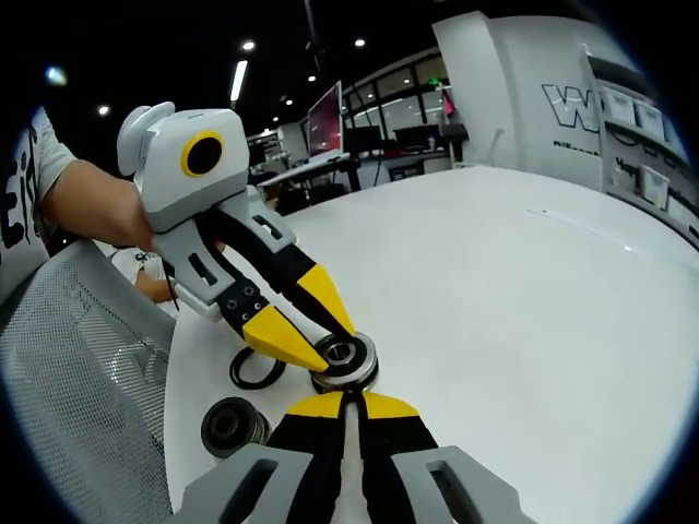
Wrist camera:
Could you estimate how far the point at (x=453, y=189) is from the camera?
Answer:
503 mm.
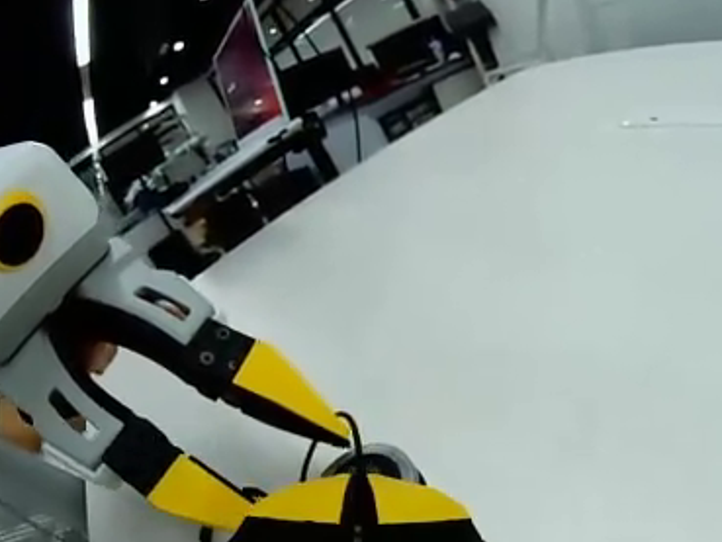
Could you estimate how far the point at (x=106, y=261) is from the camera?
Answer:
156 mm.
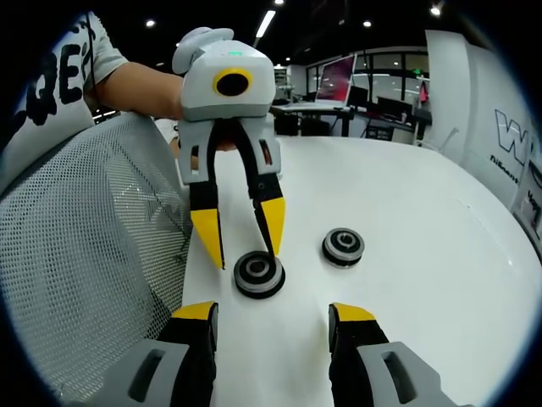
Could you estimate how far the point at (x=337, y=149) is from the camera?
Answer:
461 mm.
